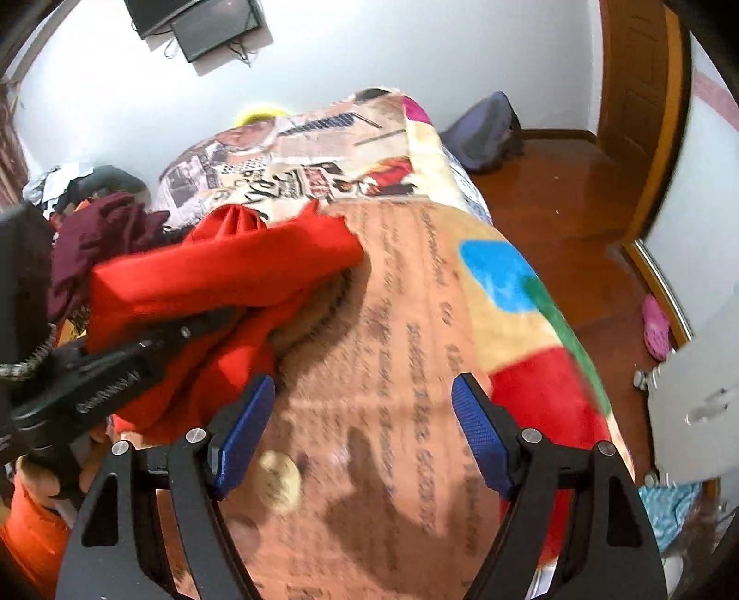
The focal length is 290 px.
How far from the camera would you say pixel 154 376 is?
0.346ft

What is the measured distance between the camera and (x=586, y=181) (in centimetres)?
101.2

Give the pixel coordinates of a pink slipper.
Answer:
[656, 323]

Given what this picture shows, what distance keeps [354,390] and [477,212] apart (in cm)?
50.3

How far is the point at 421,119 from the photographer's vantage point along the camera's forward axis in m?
0.603

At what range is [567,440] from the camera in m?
0.142

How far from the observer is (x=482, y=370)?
0.191 metres

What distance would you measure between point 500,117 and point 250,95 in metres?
1.183

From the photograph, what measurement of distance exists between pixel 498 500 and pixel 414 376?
107 mm

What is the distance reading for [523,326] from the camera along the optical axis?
0.212 m

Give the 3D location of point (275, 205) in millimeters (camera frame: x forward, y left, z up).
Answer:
(380, 122, 143)

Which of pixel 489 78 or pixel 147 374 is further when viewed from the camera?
pixel 489 78

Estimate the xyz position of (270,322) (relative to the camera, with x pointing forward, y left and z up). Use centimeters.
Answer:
(18.6, 6.1, -1.2)

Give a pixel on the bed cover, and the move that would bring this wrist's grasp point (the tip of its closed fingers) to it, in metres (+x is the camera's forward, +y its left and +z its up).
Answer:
(415, 323), offset (0.098, -0.043, 0.022)

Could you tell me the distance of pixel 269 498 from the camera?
0.145 meters

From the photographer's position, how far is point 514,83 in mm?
1012

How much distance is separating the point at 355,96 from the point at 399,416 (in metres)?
0.777

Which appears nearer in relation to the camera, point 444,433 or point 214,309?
point 214,309

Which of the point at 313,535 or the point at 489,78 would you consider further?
the point at 489,78

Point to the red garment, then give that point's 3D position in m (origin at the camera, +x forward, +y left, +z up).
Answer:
(222, 272), at (0.137, 0.073, 0.017)
